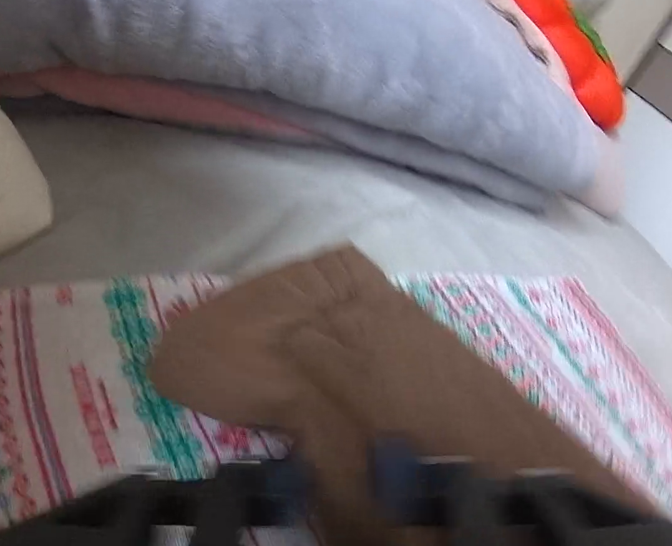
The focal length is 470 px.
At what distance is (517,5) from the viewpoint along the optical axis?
68.8 cm

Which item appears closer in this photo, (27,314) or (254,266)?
(27,314)

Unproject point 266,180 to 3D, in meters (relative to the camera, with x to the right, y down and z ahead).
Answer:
(-0.043, -0.058, 0.284)

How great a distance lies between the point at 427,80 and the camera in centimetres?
33.5

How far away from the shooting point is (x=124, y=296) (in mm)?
169

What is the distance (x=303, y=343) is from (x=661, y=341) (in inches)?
20.55

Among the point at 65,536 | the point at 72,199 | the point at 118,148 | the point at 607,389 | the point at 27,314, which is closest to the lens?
the point at 65,536

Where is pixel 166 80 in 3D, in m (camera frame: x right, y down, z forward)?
(-0.109, -0.127, 0.268)

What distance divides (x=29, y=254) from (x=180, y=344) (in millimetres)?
80

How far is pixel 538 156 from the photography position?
46.1cm

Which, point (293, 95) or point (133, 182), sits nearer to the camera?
point (133, 182)

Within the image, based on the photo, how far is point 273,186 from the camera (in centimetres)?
28.2

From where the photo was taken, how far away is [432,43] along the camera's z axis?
0.322m

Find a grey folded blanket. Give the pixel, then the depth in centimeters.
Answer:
(262, 47), 26.2 centimeters

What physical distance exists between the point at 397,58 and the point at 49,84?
237 mm

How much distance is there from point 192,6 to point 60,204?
0.129 meters

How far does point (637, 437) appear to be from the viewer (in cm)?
26.7

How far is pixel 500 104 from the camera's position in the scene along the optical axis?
387 mm
